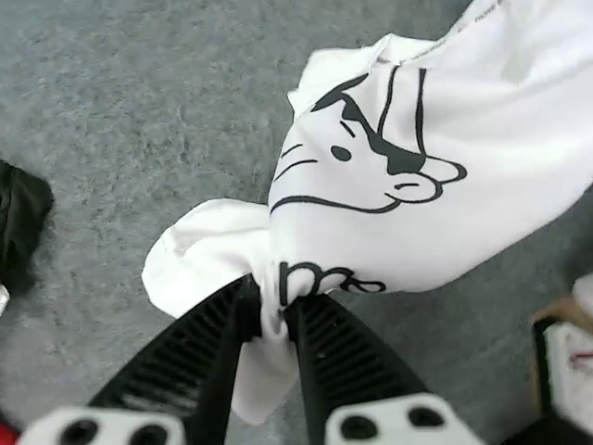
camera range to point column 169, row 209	0.321 m.
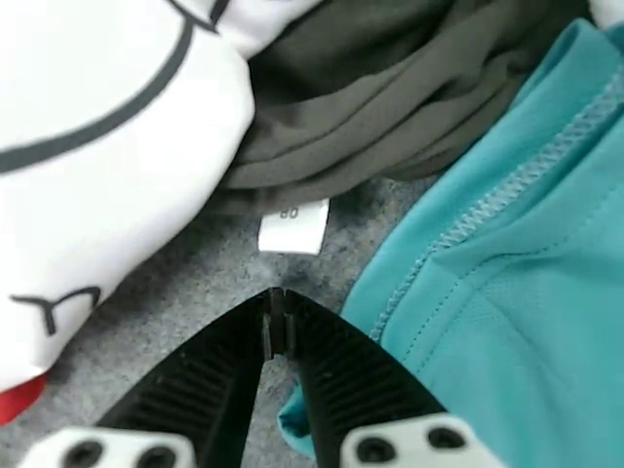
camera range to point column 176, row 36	0.076 m.
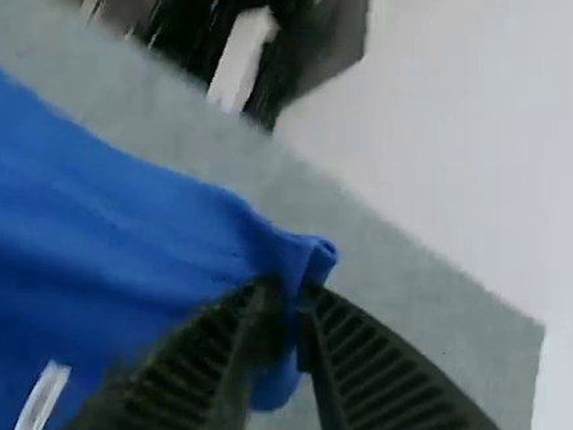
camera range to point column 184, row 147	0.359 m.
